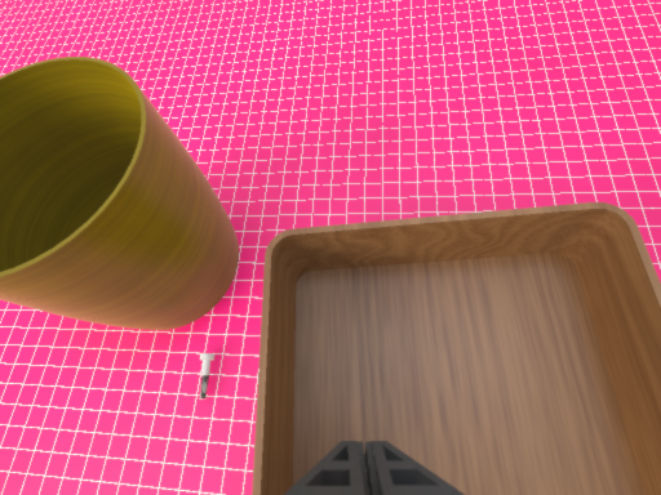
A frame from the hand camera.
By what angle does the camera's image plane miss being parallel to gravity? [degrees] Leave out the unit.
65

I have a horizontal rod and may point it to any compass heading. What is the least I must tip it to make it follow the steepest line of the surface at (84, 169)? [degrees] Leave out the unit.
87

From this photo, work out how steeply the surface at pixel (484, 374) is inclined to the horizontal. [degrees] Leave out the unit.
0

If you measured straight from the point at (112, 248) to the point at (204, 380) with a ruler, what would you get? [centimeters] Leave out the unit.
10

